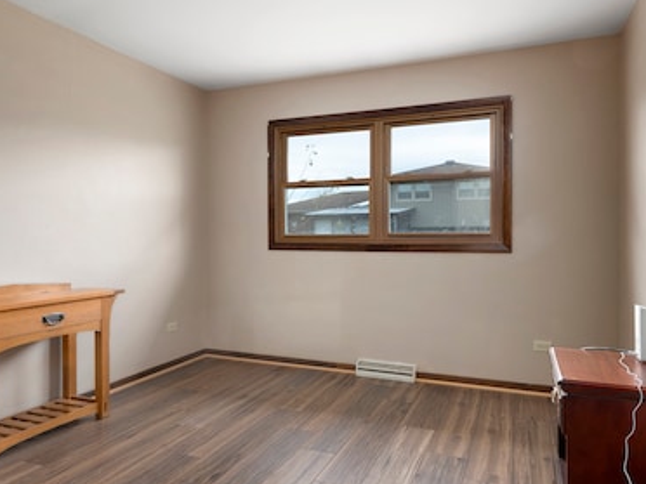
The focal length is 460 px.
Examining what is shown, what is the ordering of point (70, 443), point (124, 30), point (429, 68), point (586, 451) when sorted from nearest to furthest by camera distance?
point (586, 451) → point (70, 443) → point (124, 30) → point (429, 68)

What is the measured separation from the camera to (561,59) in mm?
3378

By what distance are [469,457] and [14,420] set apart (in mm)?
2610

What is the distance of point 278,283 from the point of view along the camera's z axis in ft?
14.2

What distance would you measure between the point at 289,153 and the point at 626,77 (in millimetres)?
2701

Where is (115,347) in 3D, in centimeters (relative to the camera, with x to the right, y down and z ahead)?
(-160, 81, 359)

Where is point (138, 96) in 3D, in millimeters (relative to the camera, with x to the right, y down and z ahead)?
(-1522, -1207, 3775)

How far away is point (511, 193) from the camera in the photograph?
3519mm

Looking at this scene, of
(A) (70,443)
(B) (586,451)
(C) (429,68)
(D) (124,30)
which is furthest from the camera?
(C) (429,68)

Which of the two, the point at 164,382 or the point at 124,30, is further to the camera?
the point at 164,382

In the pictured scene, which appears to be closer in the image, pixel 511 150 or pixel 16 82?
pixel 16 82

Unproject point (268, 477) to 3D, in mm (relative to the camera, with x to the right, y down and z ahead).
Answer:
(-269, 1160, 2306)

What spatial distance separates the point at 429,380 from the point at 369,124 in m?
2.22

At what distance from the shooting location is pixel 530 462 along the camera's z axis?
2447 mm

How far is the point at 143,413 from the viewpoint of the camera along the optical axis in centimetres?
312

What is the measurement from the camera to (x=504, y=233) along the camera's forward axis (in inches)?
139

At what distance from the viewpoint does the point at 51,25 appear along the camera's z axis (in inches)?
121

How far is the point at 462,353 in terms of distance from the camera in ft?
12.1

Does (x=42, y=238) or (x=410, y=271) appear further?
(x=410, y=271)

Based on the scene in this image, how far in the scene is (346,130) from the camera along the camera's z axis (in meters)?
4.13

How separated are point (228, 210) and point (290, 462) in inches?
104

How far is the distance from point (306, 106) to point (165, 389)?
268 centimetres

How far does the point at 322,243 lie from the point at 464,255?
124 cm
